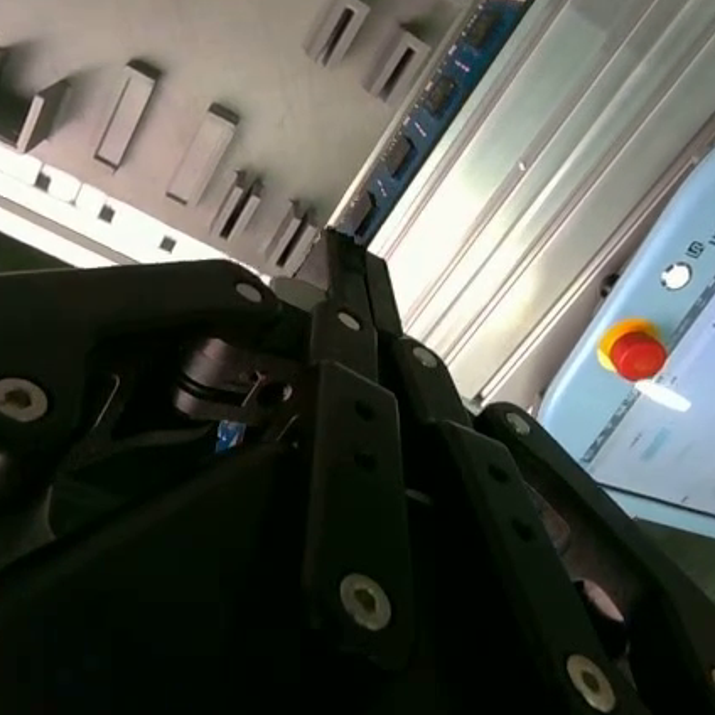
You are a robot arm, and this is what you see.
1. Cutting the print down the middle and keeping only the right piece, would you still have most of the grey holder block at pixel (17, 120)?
no
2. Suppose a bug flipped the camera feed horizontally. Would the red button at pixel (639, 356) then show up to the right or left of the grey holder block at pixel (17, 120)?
left
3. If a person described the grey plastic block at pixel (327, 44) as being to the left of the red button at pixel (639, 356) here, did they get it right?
yes
